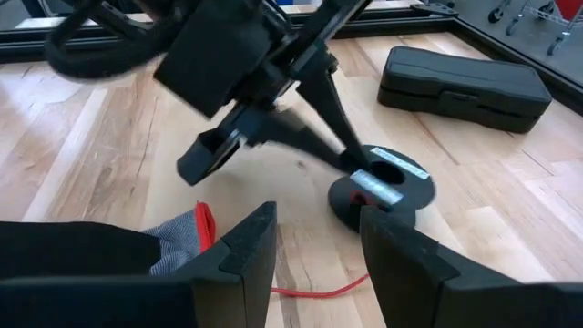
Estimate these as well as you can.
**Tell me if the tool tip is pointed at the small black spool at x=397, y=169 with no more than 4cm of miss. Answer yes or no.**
No.

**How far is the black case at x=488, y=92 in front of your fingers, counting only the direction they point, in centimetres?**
The black case at x=488, y=92 is 19.5cm ahead.

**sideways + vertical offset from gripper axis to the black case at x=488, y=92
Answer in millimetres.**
It's 179mm right and 22mm up.

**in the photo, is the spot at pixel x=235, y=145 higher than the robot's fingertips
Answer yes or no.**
Yes.

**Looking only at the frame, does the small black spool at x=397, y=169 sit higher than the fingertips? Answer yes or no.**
Yes.

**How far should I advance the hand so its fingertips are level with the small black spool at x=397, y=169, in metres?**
0.096m in the pointing direction.

